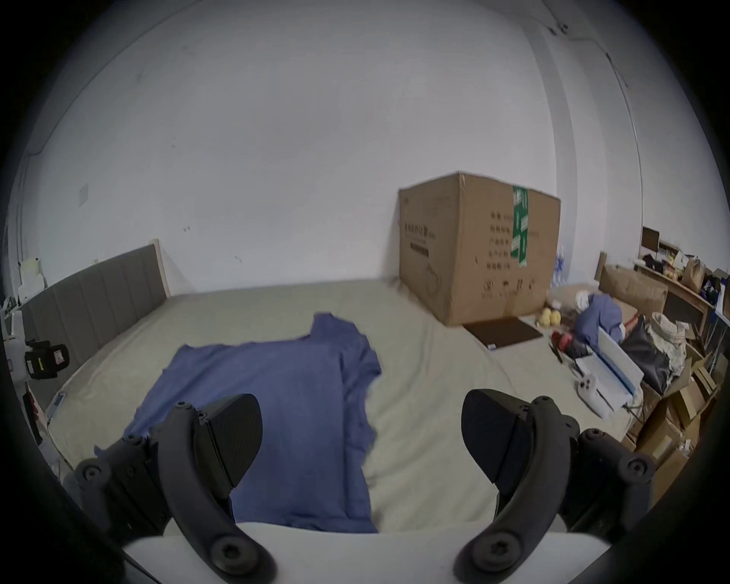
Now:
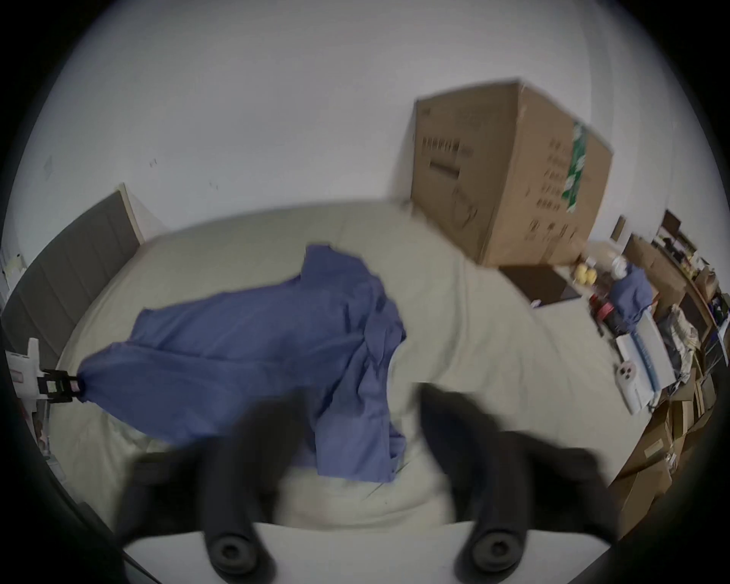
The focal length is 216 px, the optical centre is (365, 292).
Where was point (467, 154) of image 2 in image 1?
[432, 237]
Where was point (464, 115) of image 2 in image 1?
[432, 208]
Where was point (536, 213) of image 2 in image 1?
[488, 275]
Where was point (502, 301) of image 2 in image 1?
[457, 347]
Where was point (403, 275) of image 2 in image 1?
[383, 334]
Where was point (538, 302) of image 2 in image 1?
[494, 346]
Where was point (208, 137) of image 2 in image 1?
[236, 217]
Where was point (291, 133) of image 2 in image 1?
[303, 223]
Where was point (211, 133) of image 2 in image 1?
[239, 214]
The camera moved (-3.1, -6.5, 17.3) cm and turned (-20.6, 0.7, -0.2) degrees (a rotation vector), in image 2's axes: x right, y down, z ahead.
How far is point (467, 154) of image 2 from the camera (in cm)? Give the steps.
Match in image 1: (432, 237)
Lens distortion: too large to triangulate
Depth by eye: about 51.1 cm
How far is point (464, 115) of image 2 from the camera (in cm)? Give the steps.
Match in image 1: (432, 208)
Lens distortion: too large to triangulate
Depth by eye: about 44.6 cm
